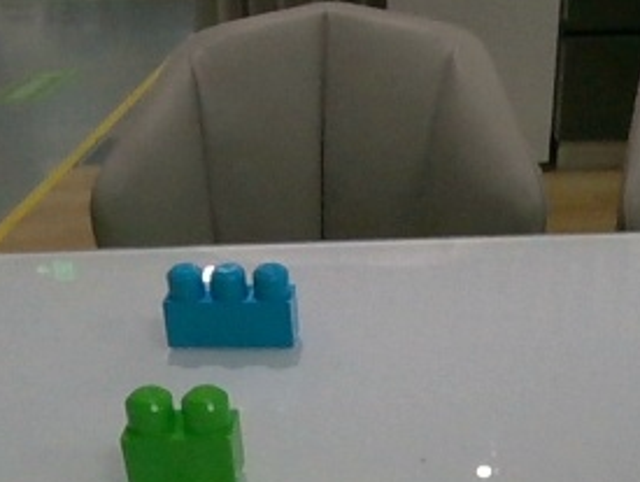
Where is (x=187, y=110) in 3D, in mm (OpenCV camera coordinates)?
(-146, -141, 1070)

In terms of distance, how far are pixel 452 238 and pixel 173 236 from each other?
1.001 feet

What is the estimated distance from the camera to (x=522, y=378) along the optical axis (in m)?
0.650

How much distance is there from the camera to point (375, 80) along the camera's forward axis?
41.40 inches

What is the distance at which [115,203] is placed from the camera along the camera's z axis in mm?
1025

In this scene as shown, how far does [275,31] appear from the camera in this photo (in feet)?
3.545

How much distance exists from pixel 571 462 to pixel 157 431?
250 millimetres

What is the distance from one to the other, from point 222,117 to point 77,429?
20.65 inches

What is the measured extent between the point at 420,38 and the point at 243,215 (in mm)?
276

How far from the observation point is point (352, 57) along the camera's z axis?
1062 millimetres

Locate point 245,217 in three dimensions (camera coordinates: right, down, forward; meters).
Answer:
(-0.083, -0.024, 1.073)

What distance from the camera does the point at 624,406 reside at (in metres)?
0.606

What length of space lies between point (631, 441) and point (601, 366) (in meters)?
0.099

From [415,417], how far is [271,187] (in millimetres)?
509

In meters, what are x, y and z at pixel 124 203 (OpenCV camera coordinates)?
(-0.209, -0.038, 1.024)

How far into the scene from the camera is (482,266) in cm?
83.9

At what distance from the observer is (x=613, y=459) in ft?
1.801

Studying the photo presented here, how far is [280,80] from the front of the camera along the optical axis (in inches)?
42.12
